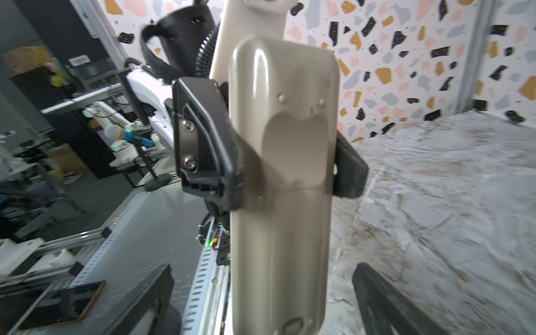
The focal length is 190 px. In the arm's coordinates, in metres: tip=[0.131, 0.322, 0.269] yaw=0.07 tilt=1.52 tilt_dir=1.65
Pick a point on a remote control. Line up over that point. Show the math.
Remote control: pixel (284, 116)
Where the gripper would land: (261, 273)
Error right in the image ~ 0.026 m
Error up in the image ~ 0.016 m
Image right, in the arm's axes = (cos(yaw), sin(yaw)) = (cos(0.07), sin(0.07)) = (0.998, 0.070)
Image up, in the arm's axes = (-sin(yaw), cos(yaw)) = (-0.070, 0.998)
Move = error right * image right + error up * image up = 0.026 * (0.998, 0.070) + 0.016 * (-0.070, 0.998) = (0.025, 0.018) m
Target = tip + move = (0.131, 0.322) + (0.025, 0.018) = (0.156, 0.340) m
Length of the move = sqrt(0.025**2 + 0.018**2) = 0.031 m
Already lined up (within 0.02 m)? 0.031 >= 0.02, so no
